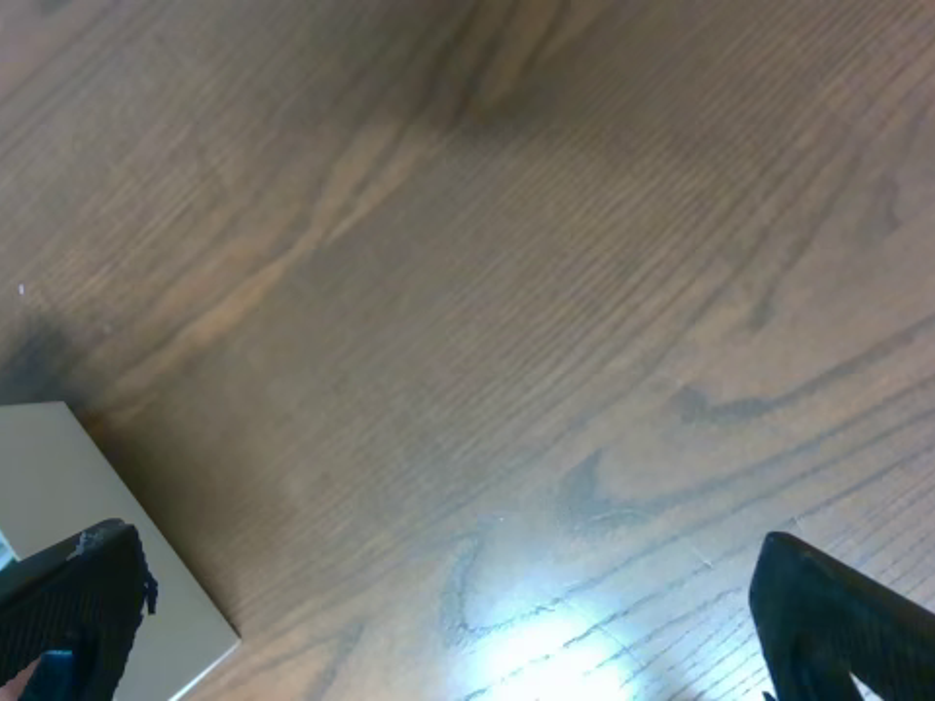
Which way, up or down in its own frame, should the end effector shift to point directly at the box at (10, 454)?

Down.

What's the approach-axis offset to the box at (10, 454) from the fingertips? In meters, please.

0.208 meters.

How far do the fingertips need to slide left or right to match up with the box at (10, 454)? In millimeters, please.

Left: 231 millimeters.

